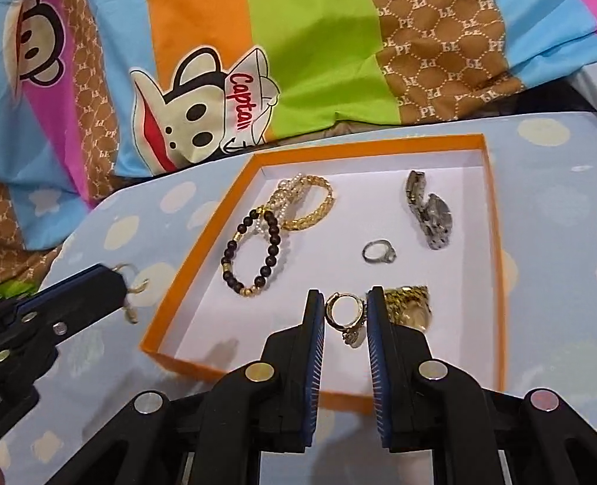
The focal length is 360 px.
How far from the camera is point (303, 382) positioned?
0.265 ft

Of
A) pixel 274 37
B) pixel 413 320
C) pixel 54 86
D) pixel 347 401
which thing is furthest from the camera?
pixel 54 86

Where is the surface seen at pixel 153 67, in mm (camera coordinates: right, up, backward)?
(-190, 214, -397)

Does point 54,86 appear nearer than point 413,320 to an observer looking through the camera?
No

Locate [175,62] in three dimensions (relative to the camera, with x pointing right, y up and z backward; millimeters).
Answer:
(-160, 219, -398)

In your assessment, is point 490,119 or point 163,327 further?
point 490,119

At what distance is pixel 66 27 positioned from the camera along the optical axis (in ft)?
1.53

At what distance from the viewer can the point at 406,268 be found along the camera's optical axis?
0.23 metres

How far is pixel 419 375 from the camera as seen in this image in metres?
0.08

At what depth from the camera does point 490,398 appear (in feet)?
0.23

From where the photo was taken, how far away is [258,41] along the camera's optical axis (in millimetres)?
376

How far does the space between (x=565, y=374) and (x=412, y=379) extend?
0.13m

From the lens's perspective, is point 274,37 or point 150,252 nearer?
point 150,252

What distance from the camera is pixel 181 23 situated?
38.0 cm

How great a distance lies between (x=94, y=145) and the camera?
0.49 metres

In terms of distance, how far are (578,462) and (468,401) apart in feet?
0.10

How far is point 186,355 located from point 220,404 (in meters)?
0.18

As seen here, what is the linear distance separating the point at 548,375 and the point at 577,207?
0.13 m

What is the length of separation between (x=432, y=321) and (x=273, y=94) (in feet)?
1.11

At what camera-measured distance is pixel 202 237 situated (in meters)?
0.27

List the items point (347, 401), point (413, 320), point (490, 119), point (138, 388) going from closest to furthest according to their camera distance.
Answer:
point (347, 401)
point (413, 320)
point (138, 388)
point (490, 119)

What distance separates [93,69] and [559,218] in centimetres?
65.0

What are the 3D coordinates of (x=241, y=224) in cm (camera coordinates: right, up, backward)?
(-4.6, 1.4, -29.2)
